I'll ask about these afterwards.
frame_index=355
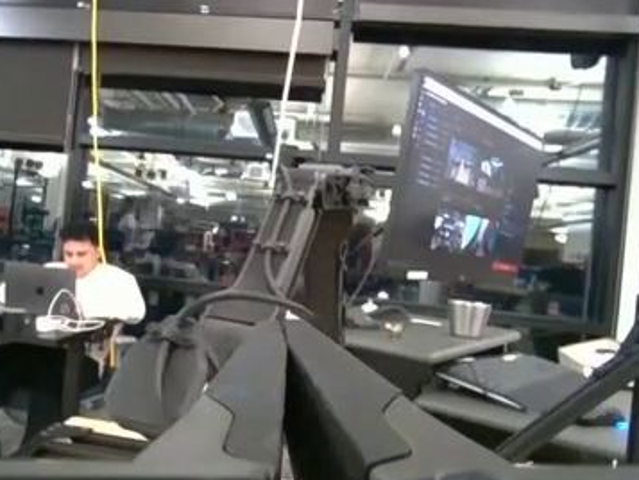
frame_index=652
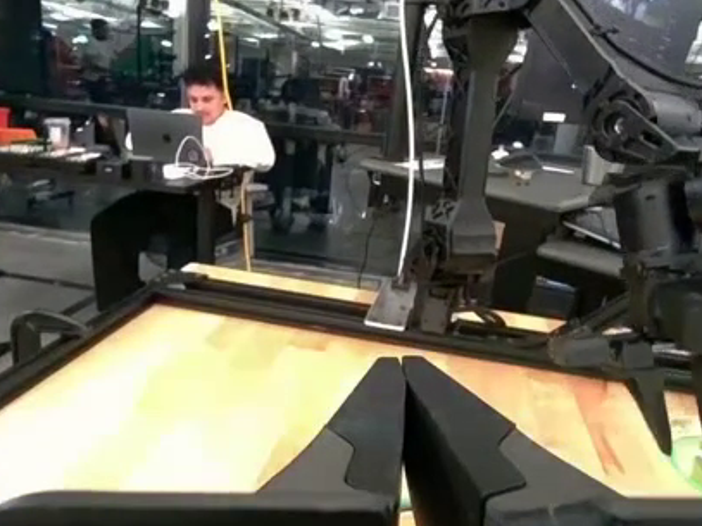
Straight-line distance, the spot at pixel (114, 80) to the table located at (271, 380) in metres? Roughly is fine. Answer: 3.3 m.
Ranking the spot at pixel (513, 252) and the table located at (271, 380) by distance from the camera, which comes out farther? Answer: The spot at pixel (513, 252).
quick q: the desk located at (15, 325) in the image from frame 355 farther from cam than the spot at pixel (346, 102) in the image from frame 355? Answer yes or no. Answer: No.
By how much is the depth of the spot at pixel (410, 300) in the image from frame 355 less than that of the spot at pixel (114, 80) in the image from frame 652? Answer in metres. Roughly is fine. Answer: 1.7 m.
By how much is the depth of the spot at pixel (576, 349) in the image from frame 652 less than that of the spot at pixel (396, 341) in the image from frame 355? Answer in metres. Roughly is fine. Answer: 0.8 m.
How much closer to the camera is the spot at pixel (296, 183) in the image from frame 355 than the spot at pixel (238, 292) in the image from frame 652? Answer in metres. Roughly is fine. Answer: 0.2 m.
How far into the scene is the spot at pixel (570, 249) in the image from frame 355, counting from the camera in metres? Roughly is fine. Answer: 3.7 m.
